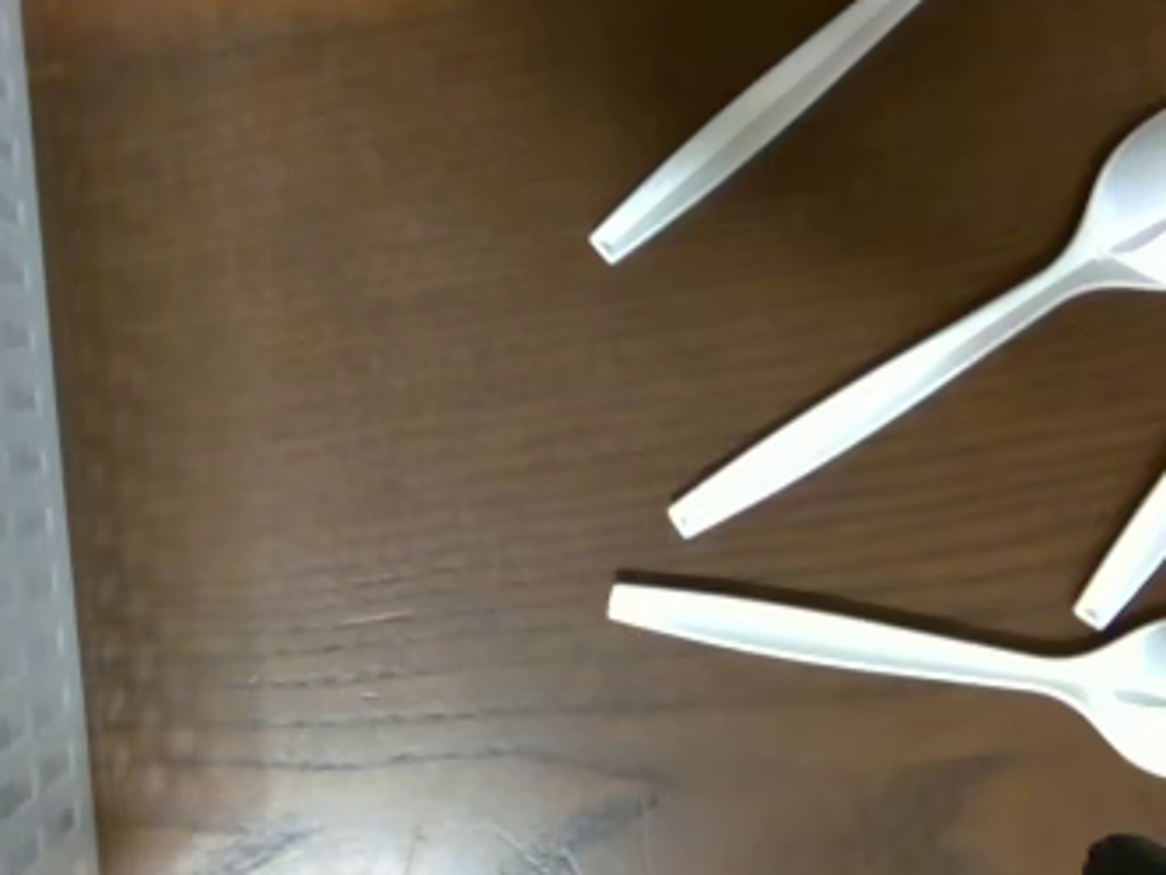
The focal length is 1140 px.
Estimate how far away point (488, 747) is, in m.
0.262
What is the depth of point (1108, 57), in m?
0.243
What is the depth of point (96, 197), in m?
0.258
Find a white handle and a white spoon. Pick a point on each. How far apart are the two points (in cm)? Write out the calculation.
White handle: pixel (852, 414), depth ≈ 25.0 cm
White spoon: pixel (852, 33), depth ≈ 24.5 cm
Difference across the image ≈ 8.2 cm
Depth difference = 25.0 - 24.5 = 0.5 cm
Total distance = √(difference across the image² + depth difference²) = √(8.2² + 0.5²) = 8.2 cm
